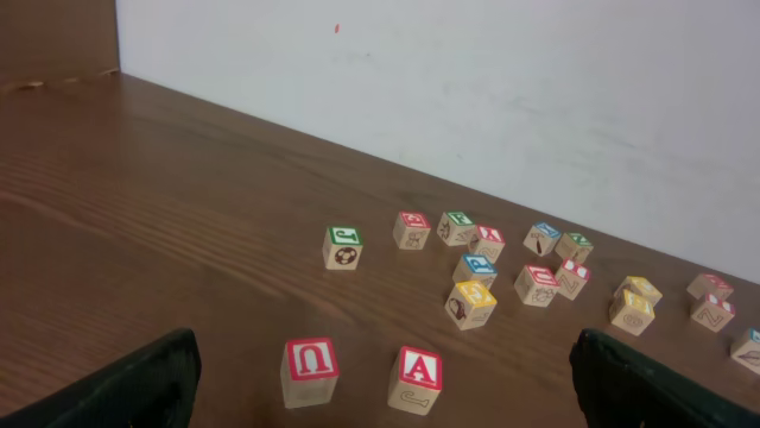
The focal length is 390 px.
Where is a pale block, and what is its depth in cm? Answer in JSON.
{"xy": [714, 310], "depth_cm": 45.0}
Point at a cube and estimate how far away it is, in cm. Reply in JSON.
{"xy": [470, 302], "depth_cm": 33.5}
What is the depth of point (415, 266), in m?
0.41
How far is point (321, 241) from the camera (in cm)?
40.1
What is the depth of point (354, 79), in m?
0.58
